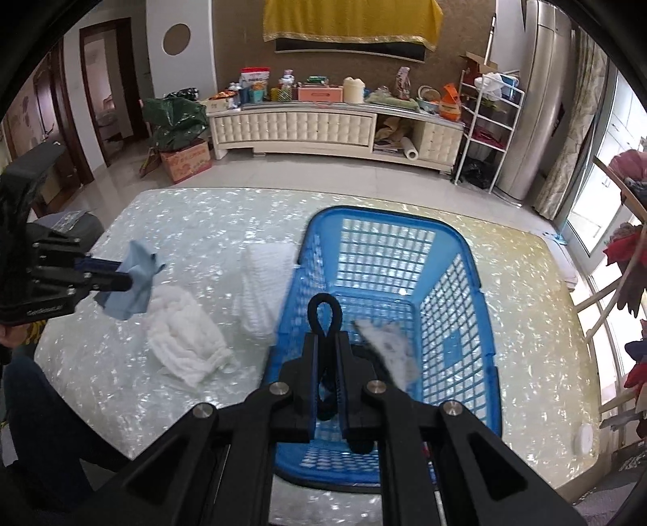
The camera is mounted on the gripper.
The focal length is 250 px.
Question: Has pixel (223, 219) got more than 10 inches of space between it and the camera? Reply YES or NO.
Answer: YES

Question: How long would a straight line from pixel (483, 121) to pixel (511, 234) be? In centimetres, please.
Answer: Around 135.8 centimetres, point to point.

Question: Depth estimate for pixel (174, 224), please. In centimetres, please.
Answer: It's 45.4 centimetres away.

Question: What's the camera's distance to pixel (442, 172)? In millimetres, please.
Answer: Pixel (442, 172) sits about 1490 millimetres away.

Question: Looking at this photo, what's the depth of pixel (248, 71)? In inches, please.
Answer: Maybe 44.0 inches.

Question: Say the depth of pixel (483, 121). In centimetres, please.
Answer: 118.7 centimetres or so.

